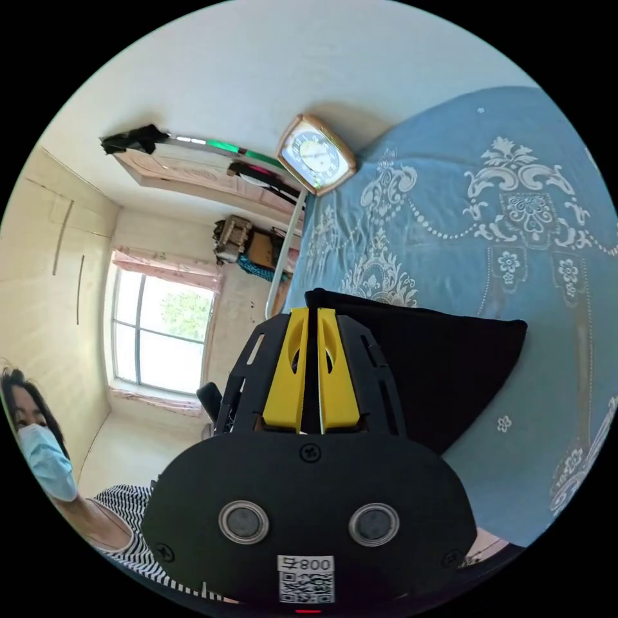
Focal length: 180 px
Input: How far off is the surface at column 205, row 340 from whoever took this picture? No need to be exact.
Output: Maybe 362 centimeters.
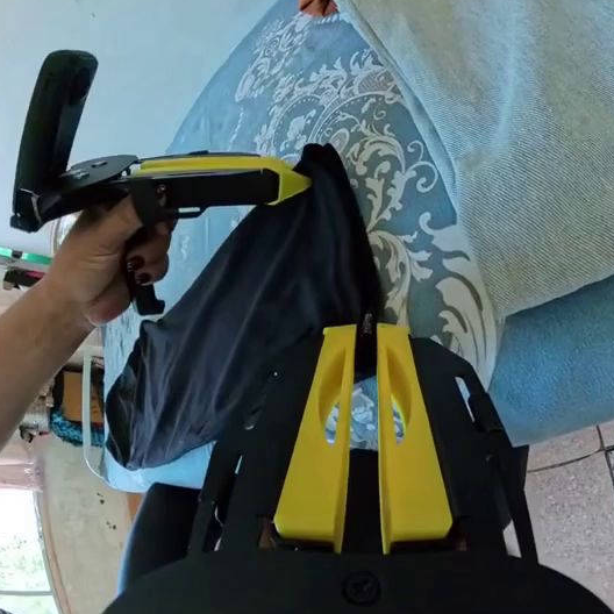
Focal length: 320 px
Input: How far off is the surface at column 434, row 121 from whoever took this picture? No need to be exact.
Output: Maybe 22 centimeters.
